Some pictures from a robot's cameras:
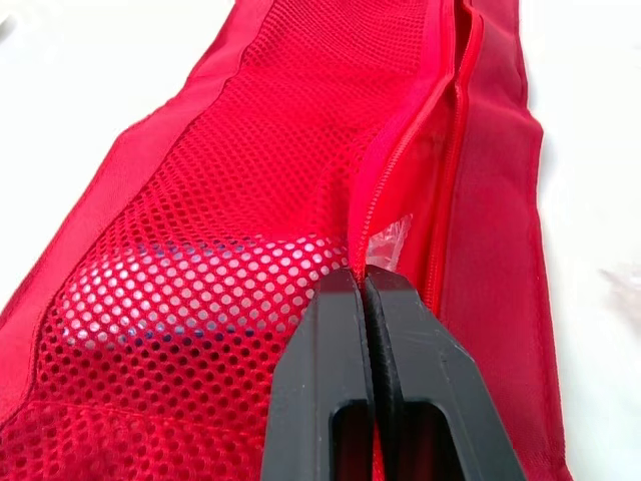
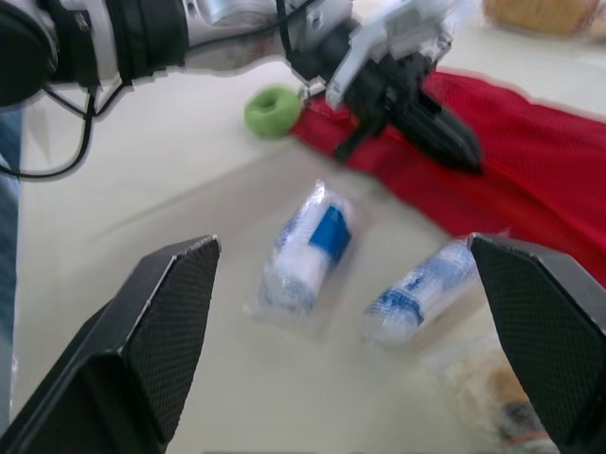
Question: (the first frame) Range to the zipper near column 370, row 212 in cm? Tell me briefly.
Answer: Close to 10.8 cm.

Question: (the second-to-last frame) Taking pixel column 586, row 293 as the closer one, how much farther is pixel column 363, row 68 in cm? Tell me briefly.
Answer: 5.1 cm more distance.

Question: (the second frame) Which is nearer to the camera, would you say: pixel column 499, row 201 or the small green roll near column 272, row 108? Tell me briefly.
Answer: That would be pixel column 499, row 201.

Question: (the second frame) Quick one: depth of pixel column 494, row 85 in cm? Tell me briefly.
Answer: Roughly 33.1 cm.

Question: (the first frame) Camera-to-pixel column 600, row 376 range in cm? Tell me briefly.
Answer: Its depth is about 11.0 cm.

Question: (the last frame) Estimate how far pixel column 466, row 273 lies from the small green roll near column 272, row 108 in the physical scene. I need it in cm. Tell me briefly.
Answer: I get 24.4 cm.

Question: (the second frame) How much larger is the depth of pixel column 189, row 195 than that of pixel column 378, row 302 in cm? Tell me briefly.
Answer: About 10.5 cm further away.

